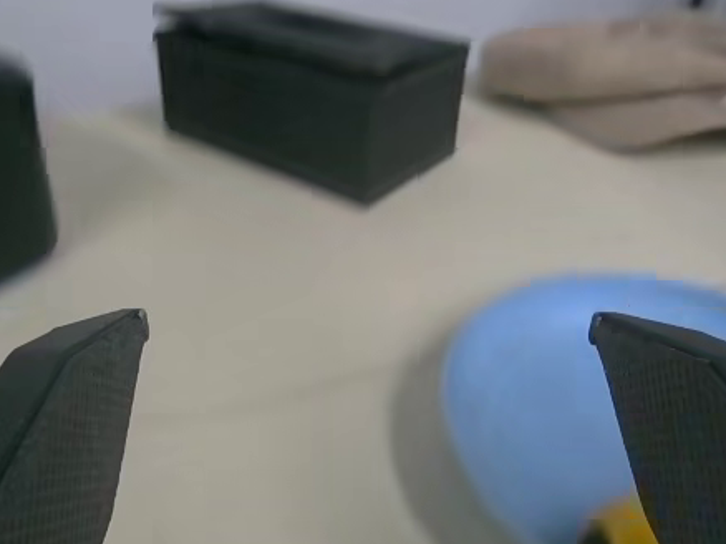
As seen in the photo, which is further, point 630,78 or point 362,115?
point 630,78

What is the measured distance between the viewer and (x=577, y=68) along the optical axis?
53.8 cm

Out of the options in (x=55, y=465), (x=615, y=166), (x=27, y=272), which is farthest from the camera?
(x=615, y=166)

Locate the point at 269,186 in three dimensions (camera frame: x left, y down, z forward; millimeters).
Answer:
(64, -58, 447)

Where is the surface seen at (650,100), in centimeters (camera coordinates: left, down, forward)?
(-22.6, -13.5, 53.5)

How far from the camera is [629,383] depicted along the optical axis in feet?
0.308

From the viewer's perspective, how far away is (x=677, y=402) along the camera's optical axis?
0.268ft

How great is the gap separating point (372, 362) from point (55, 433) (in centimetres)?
22.6

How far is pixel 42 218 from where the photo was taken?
13.40 inches

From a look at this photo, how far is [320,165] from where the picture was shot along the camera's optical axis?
1.421ft

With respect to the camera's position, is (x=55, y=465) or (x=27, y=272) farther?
(x=27, y=272)

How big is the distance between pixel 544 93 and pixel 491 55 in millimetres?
69

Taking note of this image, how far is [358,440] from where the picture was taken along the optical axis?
0.250 m

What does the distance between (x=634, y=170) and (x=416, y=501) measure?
36.3cm

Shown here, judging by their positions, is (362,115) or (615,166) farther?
(615,166)

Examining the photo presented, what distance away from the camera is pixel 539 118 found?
1.917 ft

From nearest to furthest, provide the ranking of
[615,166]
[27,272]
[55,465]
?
1. [55,465]
2. [27,272]
3. [615,166]

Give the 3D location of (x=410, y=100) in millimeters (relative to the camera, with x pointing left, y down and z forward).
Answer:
(-30, -109, 423)

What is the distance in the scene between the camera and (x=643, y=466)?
0.091 meters

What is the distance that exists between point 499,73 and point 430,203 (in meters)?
0.209

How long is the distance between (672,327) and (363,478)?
0.161 m

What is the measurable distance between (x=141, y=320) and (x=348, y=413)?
173 millimetres

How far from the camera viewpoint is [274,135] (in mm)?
447
